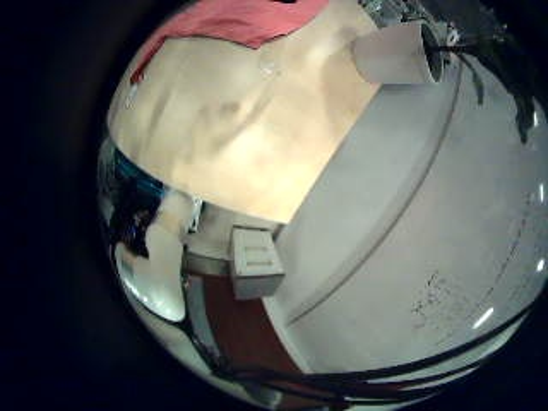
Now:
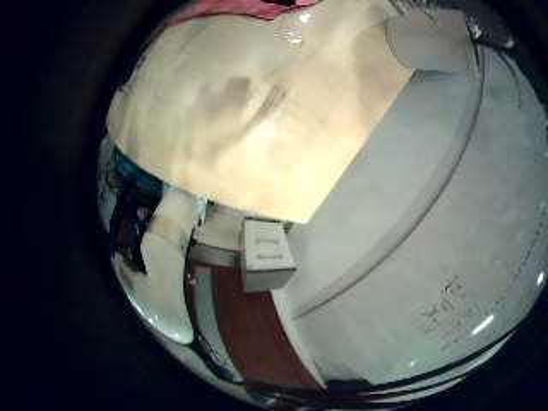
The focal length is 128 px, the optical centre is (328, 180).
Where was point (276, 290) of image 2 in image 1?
[267, 297]
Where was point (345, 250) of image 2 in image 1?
[330, 252]
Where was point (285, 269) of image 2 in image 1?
[274, 275]
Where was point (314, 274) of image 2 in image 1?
[303, 279]
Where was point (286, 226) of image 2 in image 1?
[274, 235]
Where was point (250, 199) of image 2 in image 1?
[238, 200]
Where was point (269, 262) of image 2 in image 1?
[258, 269]
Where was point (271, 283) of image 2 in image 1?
[261, 290]
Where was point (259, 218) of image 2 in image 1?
[247, 227]
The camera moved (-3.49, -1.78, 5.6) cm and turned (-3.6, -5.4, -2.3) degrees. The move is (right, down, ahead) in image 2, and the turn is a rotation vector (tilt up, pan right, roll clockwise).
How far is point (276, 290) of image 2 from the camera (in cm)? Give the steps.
Match in image 1: (267, 297)
Lens distortion: too large to triangulate
Estimated depth ≈ 102.3 cm
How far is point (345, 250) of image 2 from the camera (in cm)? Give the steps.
Match in image 1: (330, 252)
Lens distortion: too large to triangulate
Estimated depth ≈ 78.0 cm
